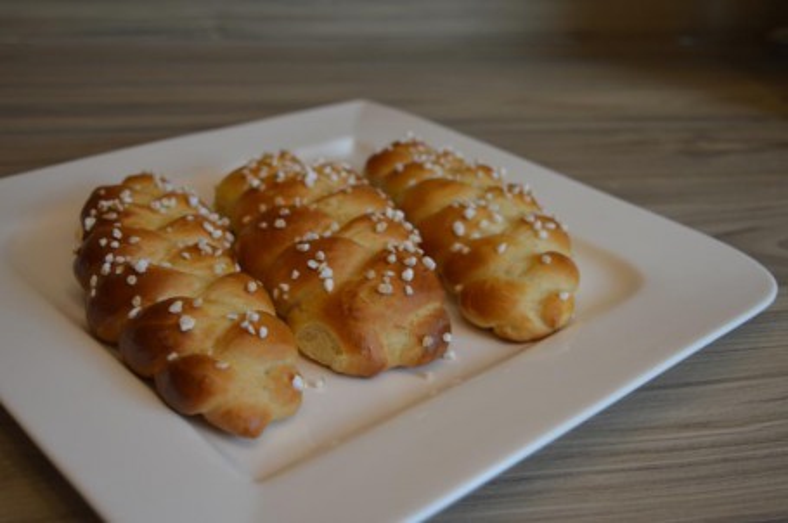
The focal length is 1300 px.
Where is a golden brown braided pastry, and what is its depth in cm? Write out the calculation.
Location: (186, 305)
Endpoints: (96, 191), (272, 419)
Span in the image = √((272 - 96)² + (419 - 191)²) = 288 px
Actual span ≈ 11.0 cm
Distance = focal length × actual span / span in the image = 1300 × 11.0 / 288 = 49.7 cm
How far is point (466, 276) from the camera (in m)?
0.55
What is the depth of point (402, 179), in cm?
61.5
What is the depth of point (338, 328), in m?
0.50
